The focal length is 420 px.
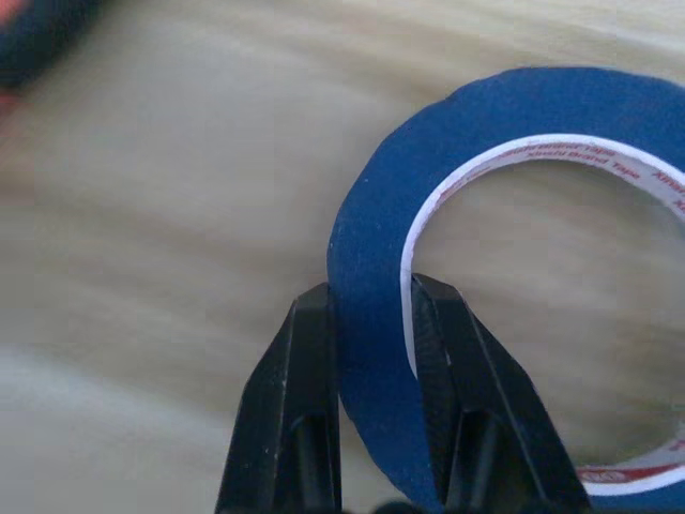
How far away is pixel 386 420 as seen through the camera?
9.3 centimetres

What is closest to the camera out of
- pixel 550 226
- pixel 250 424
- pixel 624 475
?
pixel 250 424

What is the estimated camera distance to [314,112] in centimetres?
12.1

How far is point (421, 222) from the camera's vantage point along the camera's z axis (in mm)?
100

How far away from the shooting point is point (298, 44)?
0.125m

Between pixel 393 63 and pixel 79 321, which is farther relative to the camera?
pixel 393 63

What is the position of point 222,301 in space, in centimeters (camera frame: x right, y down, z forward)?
(-2.9, 1.1, 10.8)

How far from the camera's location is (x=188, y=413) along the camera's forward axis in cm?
10.1

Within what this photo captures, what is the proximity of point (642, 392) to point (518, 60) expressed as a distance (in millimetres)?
98

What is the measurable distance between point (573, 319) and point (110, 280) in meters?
0.119

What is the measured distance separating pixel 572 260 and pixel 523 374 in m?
0.058

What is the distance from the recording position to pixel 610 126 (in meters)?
0.103

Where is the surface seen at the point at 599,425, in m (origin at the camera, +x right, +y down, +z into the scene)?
(0.064, 0.041, 0.102)

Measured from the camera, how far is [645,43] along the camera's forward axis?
0.421 ft

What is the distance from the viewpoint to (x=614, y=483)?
0.279 ft

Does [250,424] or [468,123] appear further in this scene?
[468,123]

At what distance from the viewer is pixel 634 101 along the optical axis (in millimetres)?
104

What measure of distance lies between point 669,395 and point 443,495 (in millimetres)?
73

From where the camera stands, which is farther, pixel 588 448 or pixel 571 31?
pixel 571 31

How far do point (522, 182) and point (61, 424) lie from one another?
0.133 metres

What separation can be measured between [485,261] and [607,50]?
0.079 meters

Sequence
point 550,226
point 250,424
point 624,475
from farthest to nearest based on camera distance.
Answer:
point 550,226
point 624,475
point 250,424

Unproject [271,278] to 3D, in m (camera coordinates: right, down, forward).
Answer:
(-0.017, 0.006, 0.110)
